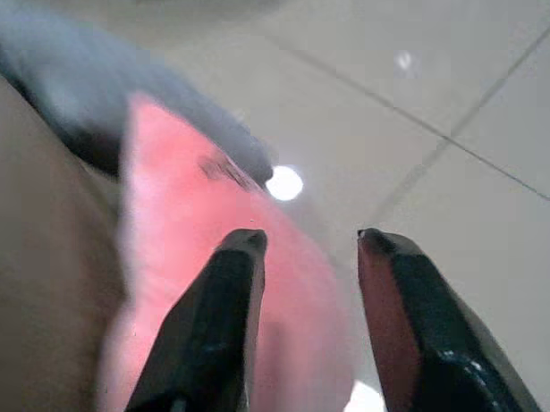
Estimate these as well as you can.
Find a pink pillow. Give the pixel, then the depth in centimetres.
<173, 243>, 20.7 centimeters
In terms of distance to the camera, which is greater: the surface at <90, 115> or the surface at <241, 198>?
The surface at <90, 115>.
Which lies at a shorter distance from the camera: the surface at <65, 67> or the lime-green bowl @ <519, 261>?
No lime-green bowl in view, so I can't say.
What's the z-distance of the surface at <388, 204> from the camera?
About 58.7 centimeters.
